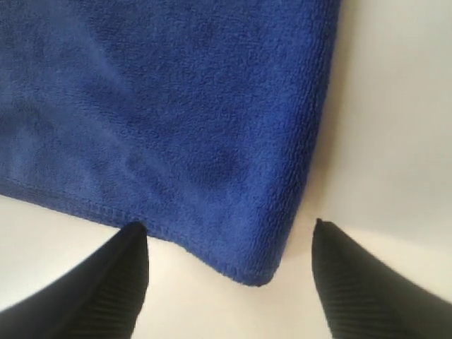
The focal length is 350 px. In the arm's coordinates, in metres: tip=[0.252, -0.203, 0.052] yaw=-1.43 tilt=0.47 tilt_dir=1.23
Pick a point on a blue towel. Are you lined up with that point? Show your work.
Blue towel: at (167, 114)
Where the gripper would land: (249, 227)
Error right in the image ≈ -0.044 m
Error up in the image ≈ 0.044 m
Image right, in the arm's axes = (cos(yaw), sin(yaw)) = (cos(-1.43), sin(-1.43)) = (0.140, -0.990)
Image up, in the arm's axes = (-sin(yaw), cos(yaw)) = (0.990, 0.140)
Move = error right × image right + error up × image up = -0.044 × (0.140, -0.990) + 0.044 × (0.990, 0.140) = (0.037, 0.050) m
Target = tip + move = (0.252, -0.203) + (0.037, 0.050) = (0.289, -0.153) m
Length of the move = √(0.037² + 0.050²) = 0.062 m
Lined up (within 0.02 m)? 0.062 ≥ 0.02, so no
